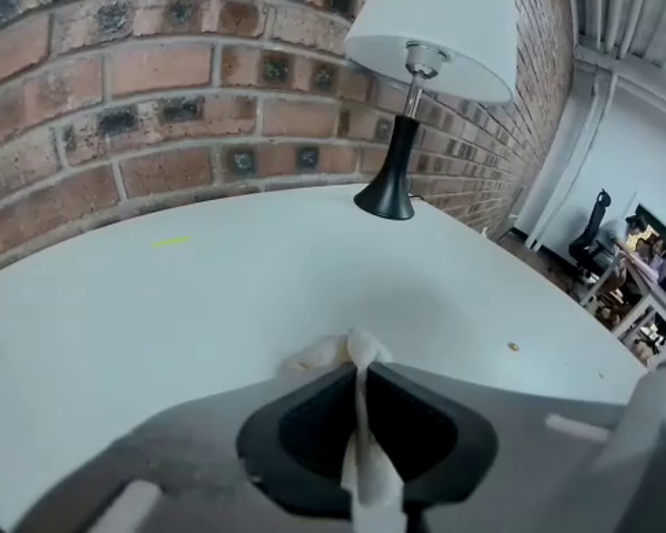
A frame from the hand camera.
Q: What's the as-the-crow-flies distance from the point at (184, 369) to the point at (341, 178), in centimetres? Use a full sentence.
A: The distance of the point at (184, 369) from the point at (341, 178) is about 35.4 cm.
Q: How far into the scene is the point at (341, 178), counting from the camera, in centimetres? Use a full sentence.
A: The distance from the camera to the point at (341, 178) is 35.9 cm.
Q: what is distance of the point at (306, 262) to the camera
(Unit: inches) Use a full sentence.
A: Relative to the camera, the point at (306, 262) sits at a depth of 7.3 in.
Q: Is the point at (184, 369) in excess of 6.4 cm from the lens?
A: Yep
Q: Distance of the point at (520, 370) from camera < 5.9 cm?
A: Nope
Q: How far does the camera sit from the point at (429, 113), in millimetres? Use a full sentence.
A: The point at (429, 113) appears at a camera distance of 362 mm.
